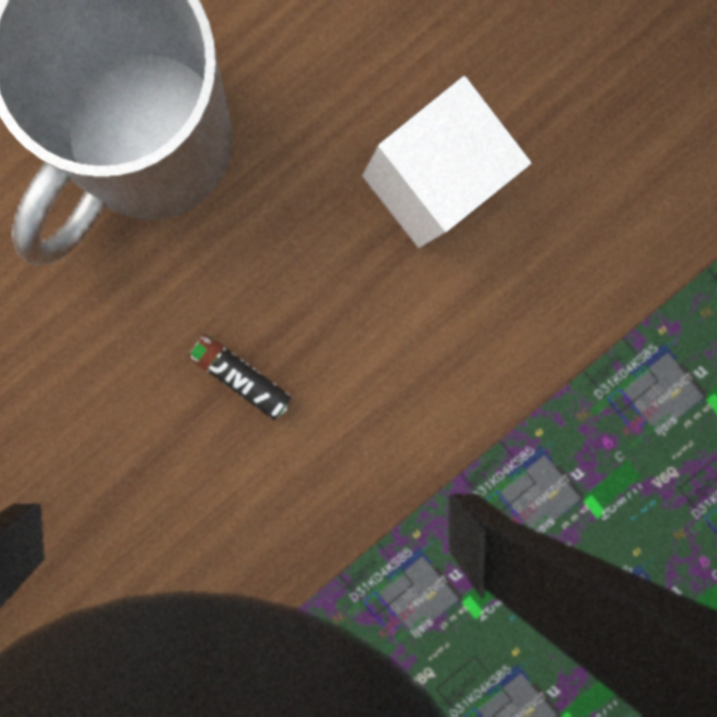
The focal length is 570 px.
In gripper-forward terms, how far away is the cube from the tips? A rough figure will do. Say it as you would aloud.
Four inches
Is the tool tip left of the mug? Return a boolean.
False
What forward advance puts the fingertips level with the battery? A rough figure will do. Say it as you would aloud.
Four inches
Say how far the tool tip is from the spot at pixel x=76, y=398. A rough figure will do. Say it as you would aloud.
Six inches
